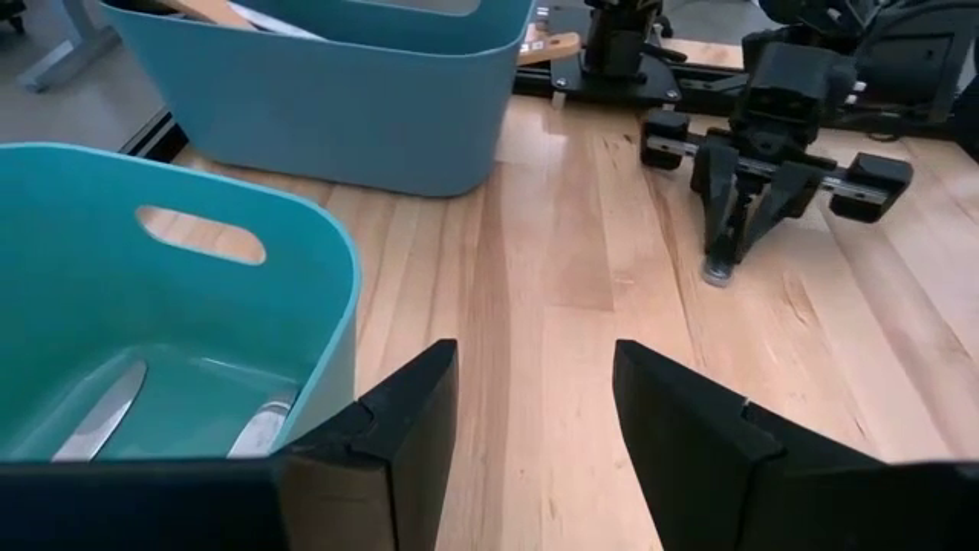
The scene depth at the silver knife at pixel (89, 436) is 231 mm.
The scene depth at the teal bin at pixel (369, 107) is 310 mm.
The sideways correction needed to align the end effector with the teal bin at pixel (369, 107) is 89 mm to the left.
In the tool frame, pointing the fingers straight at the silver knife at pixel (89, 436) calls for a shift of 201 mm to the left and 93 mm down.
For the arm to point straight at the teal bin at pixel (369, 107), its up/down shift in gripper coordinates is 51 mm up.
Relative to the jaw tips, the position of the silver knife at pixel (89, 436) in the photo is lower.
